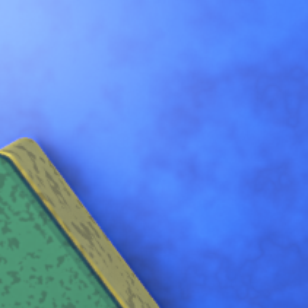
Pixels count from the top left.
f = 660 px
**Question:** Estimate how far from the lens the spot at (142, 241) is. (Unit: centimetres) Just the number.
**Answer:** 16.2

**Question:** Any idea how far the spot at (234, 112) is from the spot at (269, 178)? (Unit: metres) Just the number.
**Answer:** 0.018

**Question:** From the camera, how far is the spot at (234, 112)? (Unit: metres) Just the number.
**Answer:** 0.158

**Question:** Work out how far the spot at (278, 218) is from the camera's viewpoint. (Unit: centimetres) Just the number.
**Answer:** 16.2

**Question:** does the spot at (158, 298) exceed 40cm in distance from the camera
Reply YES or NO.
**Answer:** NO

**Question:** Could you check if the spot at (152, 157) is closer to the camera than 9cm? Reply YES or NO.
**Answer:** NO

